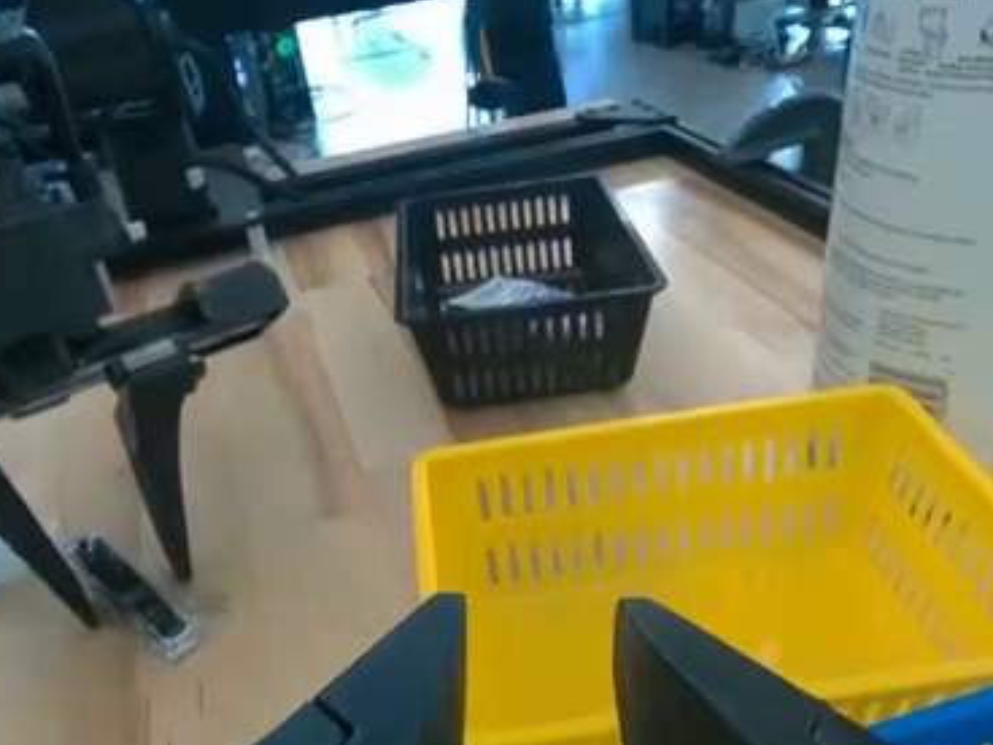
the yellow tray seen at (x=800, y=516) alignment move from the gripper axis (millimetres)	right: 97, then down: 58
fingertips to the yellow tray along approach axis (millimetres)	170
